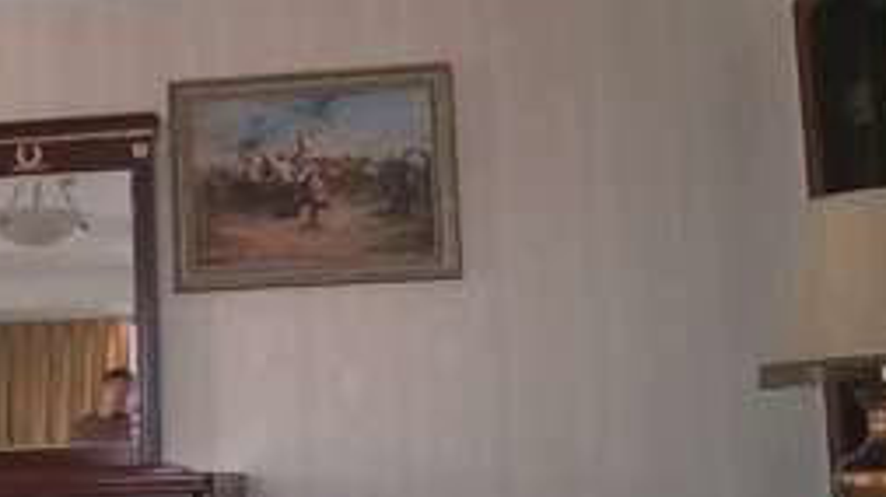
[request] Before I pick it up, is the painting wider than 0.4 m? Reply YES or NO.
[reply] YES
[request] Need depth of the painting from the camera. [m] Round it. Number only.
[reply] 3.8
